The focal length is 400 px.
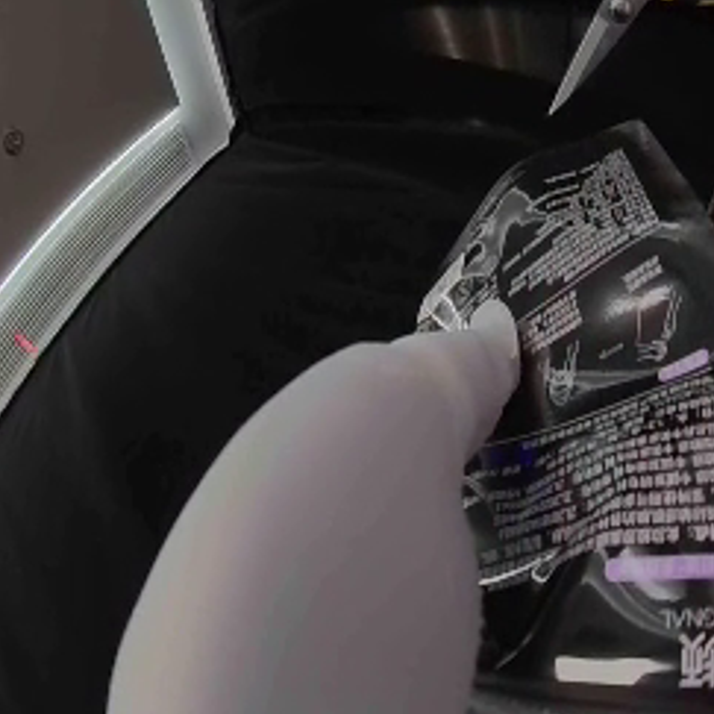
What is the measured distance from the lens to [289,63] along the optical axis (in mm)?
1358

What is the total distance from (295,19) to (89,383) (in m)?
1.14

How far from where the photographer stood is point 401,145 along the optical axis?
1268 mm

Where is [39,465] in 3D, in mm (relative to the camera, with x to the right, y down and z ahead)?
(-828, 197, 842)

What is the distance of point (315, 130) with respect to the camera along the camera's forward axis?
1.45 metres

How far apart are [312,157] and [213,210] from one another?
37.6cm

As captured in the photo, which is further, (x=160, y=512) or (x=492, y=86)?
(x=492, y=86)

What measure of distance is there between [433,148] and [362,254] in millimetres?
455

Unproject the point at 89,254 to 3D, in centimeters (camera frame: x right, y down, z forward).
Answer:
(-91.2, -30.0, 120.2)

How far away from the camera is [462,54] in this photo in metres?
1.09

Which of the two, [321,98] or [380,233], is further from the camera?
[321,98]

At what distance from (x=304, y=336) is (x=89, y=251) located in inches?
35.33

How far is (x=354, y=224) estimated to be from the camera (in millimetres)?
1085

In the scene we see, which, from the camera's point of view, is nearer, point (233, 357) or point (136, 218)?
point (233, 357)

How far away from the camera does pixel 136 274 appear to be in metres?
1.21

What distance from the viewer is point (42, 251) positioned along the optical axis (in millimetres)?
1053

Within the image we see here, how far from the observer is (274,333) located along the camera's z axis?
90.8cm
